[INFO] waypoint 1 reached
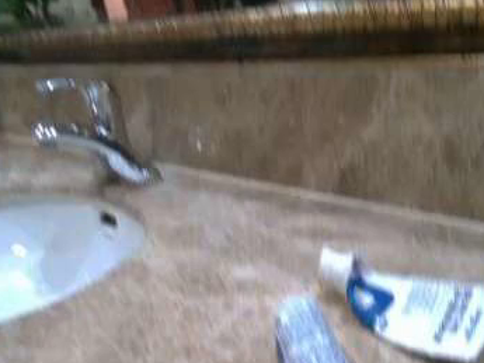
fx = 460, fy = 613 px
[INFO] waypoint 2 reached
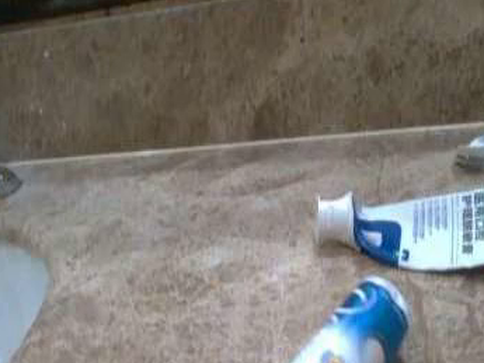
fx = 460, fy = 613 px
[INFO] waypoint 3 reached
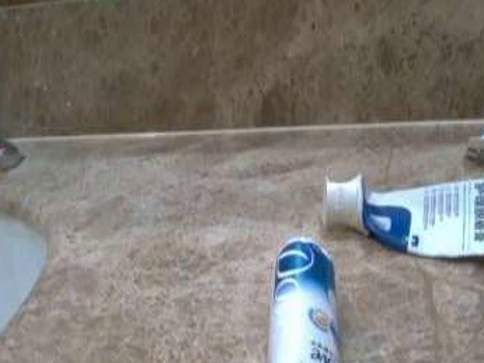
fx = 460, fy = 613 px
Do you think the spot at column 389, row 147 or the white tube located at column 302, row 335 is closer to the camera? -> The white tube located at column 302, row 335.
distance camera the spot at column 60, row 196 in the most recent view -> Approx. 47.6 centimetres.
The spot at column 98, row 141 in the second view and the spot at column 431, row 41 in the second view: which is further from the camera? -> The spot at column 98, row 141 in the second view.
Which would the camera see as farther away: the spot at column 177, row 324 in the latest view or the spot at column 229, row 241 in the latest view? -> The spot at column 229, row 241 in the latest view.
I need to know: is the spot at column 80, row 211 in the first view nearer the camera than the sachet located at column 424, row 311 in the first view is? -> Nope.
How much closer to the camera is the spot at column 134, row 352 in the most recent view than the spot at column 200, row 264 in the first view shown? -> 18.9 centimetres.
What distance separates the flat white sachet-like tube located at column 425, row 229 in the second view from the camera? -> Approx. 32.9 centimetres.
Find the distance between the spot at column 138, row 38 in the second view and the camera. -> Approx. 54.3 centimetres.
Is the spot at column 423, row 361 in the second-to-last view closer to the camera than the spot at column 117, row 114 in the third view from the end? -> Yep.
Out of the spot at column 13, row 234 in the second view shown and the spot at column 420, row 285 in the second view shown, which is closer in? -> The spot at column 420, row 285 in the second view shown.
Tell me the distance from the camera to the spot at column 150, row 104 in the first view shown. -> Approx. 79.8 centimetres.
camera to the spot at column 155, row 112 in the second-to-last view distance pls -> Approx. 56.4 centimetres.
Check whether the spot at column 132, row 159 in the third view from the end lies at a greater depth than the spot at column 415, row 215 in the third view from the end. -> Yep.
